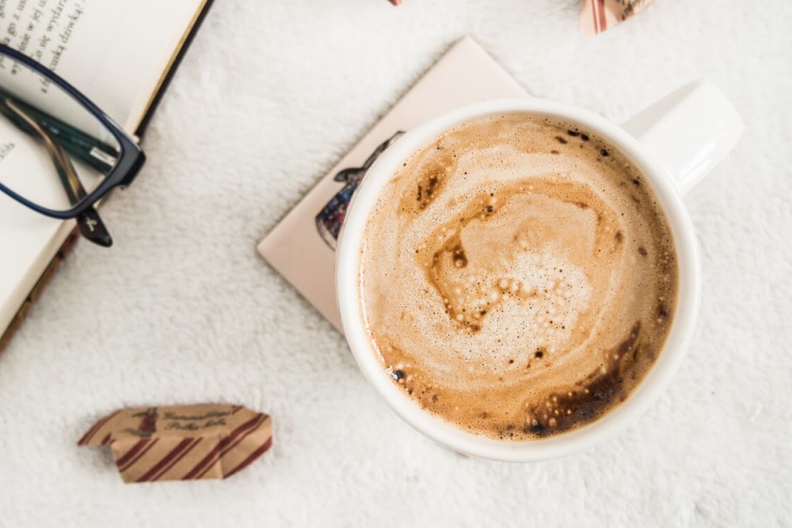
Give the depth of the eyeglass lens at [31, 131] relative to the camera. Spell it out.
twenty-eight centimetres

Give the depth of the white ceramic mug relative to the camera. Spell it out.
twenty-four centimetres

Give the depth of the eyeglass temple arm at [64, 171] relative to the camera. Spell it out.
twenty-nine centimetres

